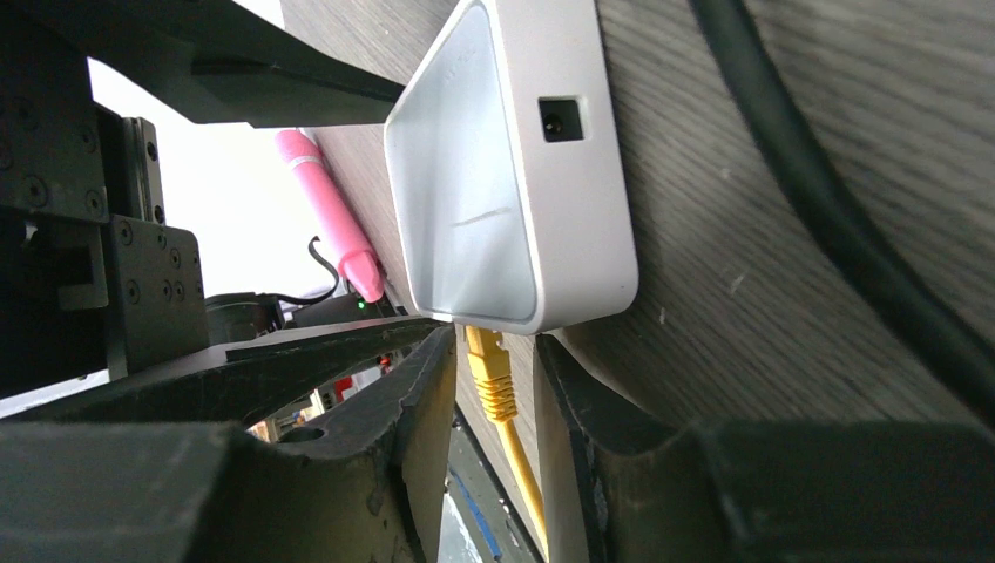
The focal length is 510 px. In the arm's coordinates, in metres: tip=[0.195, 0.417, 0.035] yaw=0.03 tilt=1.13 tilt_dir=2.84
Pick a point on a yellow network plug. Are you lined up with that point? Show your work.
Yellow network plug: at (487, 357)
Spot straight below the gripper: (489, 340)
Gap right in the picture ~ 0.002 m
Gap up in the picture ~ -0.005 m
Picture right, in the arm's axes = (cos(yaw), sin(yaw)) = (cos(0.03), sin(0.03)) = (1.000, 0.030)
Picture up, in the arm's axes = (-sin(yaw), cos(yaw)) = (-0.030, 1.000)
Move = gap right * picture right + gap up * picture up = 0.002 * (1.000, 0.030) + (-0.005) * (-0.030, 1.000) = (0.002, -0.005) m
New position = tip + move = (0.195, 0.417) + (0.002, -0.005) = (0.197, 0.412) m
Distance to move = sqrt(0.002**2 + (-0.005)**2) = 0.005 m
Lined up (within 0.02 m)? 0.005 < 0.02, so yes
